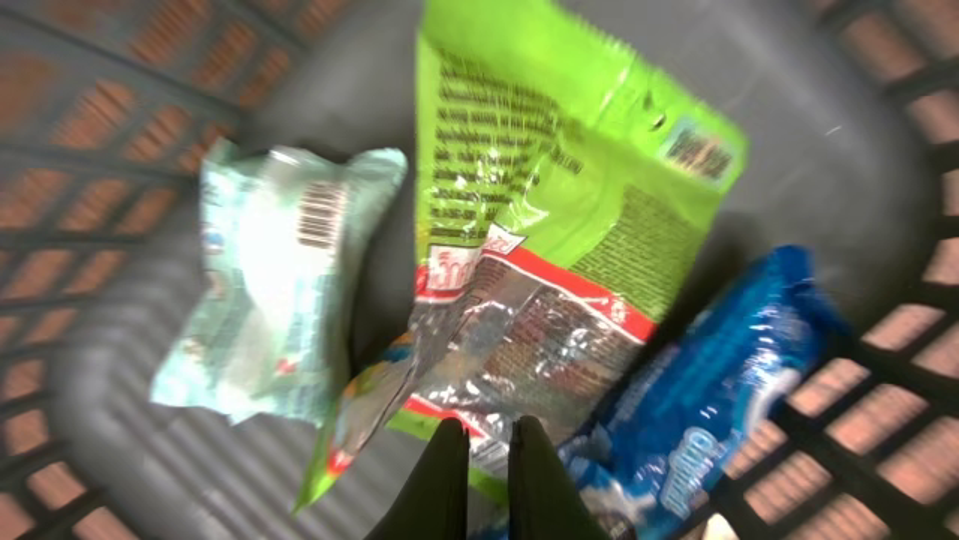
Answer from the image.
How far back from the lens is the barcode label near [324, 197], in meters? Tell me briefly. Seen from the camera, the barcode label near [324, 197] lies at a depth of 0.185 m.
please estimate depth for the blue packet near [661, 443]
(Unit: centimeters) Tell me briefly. The z-distance from the camera to the blue packet near [661, 443] is 17.4 cm.
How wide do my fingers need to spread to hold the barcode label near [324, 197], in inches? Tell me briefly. The barcode label near [324, 197] is approximately 0.6 in in width.
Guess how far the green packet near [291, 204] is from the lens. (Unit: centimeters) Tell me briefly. From the lens, the green packet near [291, 204] is about 18.4 cm away.
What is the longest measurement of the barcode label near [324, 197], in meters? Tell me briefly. Measured along its longest side, the barcode label near [324, 197] is about 0.025 m.
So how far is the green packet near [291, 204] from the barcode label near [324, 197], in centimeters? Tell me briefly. Straight-line distance, the green packet near [291, 204] to the barcode label near [324, 197]: 1.3 cm.
